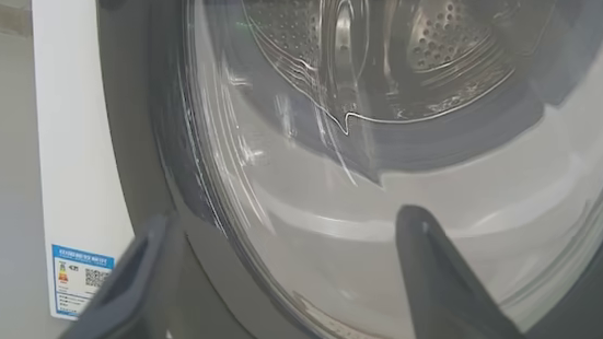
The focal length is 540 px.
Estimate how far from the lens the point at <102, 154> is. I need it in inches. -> 19 in
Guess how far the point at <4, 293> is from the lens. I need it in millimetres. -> 643 mm
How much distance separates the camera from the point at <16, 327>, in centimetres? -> 62 cm
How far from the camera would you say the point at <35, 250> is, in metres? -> 0.70 m
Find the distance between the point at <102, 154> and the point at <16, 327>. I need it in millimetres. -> 267 mm
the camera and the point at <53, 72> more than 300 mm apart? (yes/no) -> Yes
